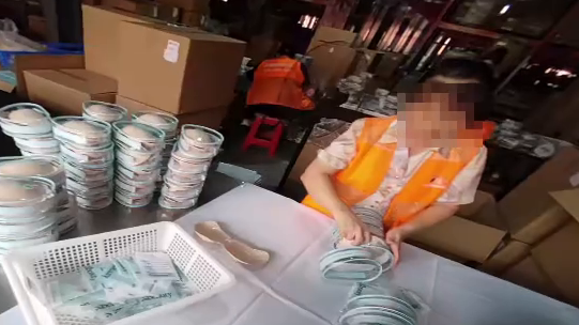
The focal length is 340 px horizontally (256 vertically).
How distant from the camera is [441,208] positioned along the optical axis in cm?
117.8

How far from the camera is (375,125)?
3.797ft

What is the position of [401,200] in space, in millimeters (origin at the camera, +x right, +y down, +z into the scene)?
(358, 176, 1205)

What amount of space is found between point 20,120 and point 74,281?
0.644m

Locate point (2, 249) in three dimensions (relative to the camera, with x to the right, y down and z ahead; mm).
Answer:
(-638, 239, 619)

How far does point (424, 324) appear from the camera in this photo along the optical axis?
894mm

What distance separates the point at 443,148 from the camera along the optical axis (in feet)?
3.749

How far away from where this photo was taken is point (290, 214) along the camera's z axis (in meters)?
1.265

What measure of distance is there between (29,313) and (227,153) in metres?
4.084

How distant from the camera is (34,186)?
64.7cm

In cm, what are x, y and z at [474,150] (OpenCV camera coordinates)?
(51.2, -2.5, 115.0)

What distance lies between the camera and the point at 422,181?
1168mm

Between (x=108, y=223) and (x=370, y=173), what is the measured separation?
2.974 ft

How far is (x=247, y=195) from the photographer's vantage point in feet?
4.290

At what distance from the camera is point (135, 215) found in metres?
1.079

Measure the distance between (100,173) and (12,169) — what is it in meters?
0.255

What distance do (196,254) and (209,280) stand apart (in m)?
0.095
